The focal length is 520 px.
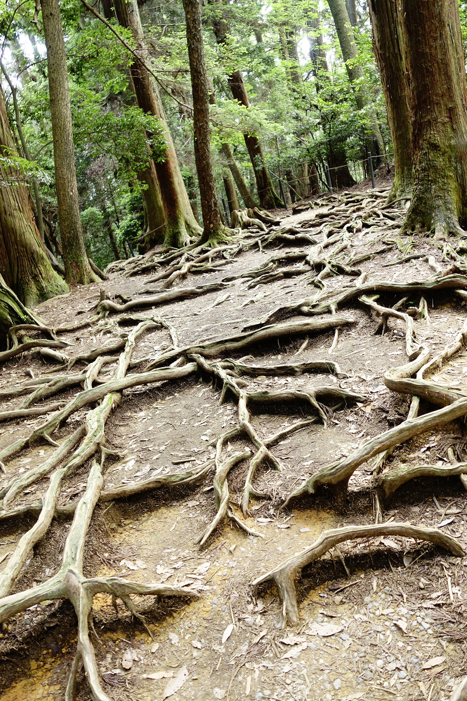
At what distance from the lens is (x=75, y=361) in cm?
683

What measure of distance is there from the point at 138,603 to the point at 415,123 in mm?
8051

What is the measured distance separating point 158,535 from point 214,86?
21.3 meters

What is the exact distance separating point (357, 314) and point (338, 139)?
58.0ft

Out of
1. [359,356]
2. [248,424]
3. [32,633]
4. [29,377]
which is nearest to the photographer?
[32,633]

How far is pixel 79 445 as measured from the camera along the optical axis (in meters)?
4.51

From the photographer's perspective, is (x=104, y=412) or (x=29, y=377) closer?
(x=104, y=412)

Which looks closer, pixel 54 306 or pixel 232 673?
pixel 232 673

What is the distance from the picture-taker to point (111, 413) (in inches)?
198

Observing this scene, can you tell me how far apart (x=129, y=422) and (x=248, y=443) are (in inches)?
55.1

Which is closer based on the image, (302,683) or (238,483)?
(302,683)

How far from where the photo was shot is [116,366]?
642cm

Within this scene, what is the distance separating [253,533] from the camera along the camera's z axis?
3228 mm

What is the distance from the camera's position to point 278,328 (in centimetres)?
588

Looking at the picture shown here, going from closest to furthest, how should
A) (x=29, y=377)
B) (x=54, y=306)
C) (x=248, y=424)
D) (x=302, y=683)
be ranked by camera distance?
1. (x=302, y=683)
2. (x=248, y=424)
3. (x=29, y=377)
4. (x=54, y=306)

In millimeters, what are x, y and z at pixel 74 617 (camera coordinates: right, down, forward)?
(-844, 1419, 2768)

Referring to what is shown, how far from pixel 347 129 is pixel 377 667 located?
72.1 ft

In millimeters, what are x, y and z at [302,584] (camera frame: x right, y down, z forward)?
(362, 1231, 2734)

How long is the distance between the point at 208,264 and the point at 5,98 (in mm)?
11448

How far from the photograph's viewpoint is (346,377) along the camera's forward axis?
15.5ft

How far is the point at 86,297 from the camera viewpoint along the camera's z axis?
34.9 ft

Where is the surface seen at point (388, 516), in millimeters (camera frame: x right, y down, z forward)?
(900, 967, 3028)

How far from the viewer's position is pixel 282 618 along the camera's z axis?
2585mm
